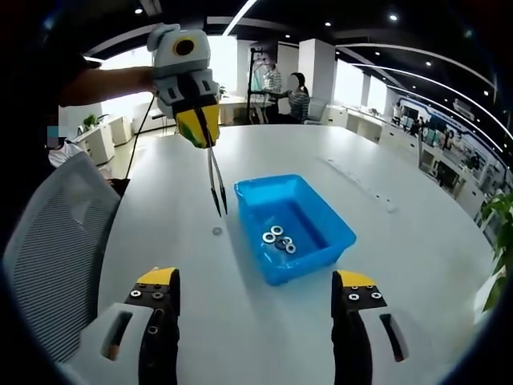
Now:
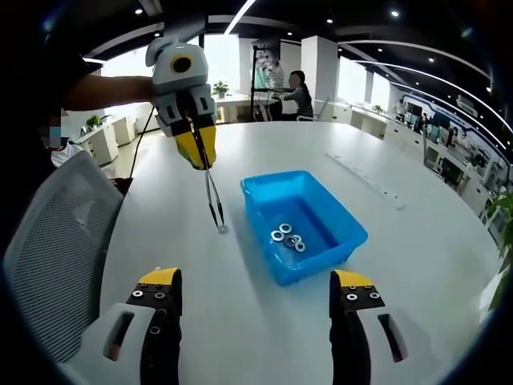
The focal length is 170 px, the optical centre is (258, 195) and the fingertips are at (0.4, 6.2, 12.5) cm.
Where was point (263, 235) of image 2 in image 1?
[255, 237]
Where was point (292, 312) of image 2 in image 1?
[283, 311]
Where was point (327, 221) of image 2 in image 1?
[318, 224]
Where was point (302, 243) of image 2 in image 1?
[293, 245]
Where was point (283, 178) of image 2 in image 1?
[276, 182]
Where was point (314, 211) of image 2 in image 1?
[305, 214]
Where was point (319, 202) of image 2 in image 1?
[310, 205]
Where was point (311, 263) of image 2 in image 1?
[301, 264]
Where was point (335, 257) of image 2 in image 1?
[325, 258]
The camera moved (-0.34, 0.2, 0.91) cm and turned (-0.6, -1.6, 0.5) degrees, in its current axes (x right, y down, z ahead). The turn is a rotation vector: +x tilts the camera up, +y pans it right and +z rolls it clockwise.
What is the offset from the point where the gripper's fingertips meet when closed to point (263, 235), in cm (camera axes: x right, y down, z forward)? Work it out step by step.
Match in image 1: (255, 237)
Lens distortion: small
Corrected for the turn = (255, 237) rotated by (0.6, 1.6, -0.5) degrees = (260, 235)
Shift in x = 260 - 263 = -3 px, too small to triangulate
Depth: about 20.0 cm
Right of the camera = (x - centre x) * depth / focal length = (263 - 258) * 20.0 / 170 = 0.6 cm
Down from the camera = (y - centre y) * depth / focal length = (235 - 195) * 20.0 / 170 = 4.7 cm
Offset = (right, down, depth) - fingertips = (0.6, 4.7, 20.0) - (0.4, 6.2, 12.5) = (0.2, -1.5, 7.5) cm
Is that point where the fingertips would close? no
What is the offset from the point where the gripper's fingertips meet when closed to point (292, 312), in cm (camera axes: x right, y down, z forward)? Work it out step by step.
Match in image 1: (283, 311)
Lens distortion: too large to triangulate
Depth: about 15.0 cm
Right of the camera: about 3.7 cm
Down from the camera: about 12.7 cm
Offset = (right, down, depth) - fingertips = (3.7, 12.7, 15.0) - (0.4, 6.2, 12.5) = (3.3, 6.5, 2.5) cm
Is that point where the fingertips would close? no
